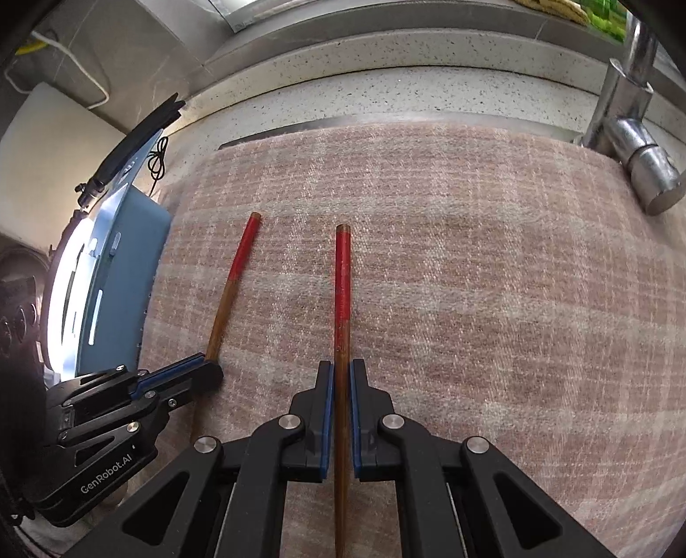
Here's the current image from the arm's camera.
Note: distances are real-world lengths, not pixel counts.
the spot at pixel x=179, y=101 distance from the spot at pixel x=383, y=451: 16.8 inches.
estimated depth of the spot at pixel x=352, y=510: 4.1 inches.
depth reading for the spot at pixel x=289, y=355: 5.5 inches.
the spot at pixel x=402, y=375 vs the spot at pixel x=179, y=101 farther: The spot at pixel x=179, y=101.
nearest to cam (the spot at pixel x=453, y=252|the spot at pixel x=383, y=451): The spot at pixel x=383, y=451.
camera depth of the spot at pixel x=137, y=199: 7.6 inches.
